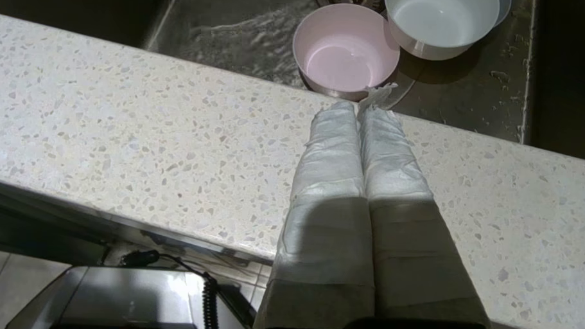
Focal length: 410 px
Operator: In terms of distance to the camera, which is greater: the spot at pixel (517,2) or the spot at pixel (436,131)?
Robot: the spot at pixel (517,2)
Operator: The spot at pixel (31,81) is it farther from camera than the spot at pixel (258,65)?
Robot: nope
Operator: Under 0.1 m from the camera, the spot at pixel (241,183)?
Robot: nope
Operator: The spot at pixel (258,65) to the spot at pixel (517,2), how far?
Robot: 0.336 m
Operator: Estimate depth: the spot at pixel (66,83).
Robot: 0.249 m
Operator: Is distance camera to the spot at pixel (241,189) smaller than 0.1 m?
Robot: nope
